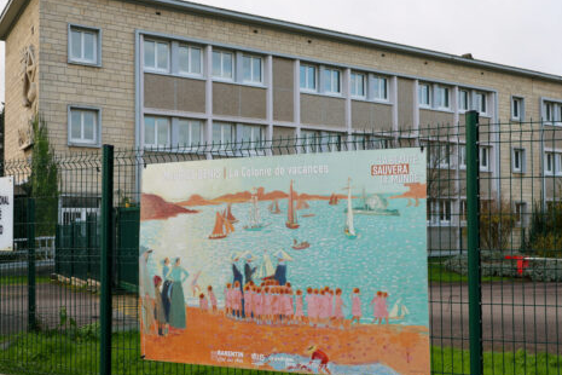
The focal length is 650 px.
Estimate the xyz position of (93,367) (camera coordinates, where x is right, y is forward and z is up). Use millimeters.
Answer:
(-1967, 6859, -1885)

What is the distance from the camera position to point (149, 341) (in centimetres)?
577

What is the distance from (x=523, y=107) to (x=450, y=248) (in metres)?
40.9

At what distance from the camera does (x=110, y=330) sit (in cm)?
606

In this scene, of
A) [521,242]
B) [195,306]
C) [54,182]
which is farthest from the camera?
[54,182]

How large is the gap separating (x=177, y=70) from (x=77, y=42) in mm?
4423

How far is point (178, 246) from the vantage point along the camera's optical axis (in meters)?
5.71

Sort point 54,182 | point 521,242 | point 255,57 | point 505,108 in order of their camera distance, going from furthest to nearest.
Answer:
1. point 505,108
2. point 255,57
3. point 54,182
4. point 521,242

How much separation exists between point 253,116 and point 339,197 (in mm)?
26896

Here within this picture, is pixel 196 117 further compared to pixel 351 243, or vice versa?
pixel 196 117

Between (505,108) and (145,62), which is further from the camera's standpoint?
(505,108)

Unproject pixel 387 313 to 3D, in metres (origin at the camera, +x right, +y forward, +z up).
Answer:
(0.79, 4.79, -0.93)

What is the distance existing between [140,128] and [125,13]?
194 inches

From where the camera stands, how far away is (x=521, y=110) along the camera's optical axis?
139 feet

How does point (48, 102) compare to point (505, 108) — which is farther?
point (505, 108)

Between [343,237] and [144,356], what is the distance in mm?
2168

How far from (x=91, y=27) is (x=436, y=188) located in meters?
24.8

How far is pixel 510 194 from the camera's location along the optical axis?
4.50 m

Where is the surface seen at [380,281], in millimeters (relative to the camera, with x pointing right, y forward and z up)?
(735, 4821, -695)

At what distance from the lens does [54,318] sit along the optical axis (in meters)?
7.76

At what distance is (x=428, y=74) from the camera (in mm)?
38365

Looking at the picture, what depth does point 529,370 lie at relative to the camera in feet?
22.4

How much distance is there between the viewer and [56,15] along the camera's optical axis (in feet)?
86.7
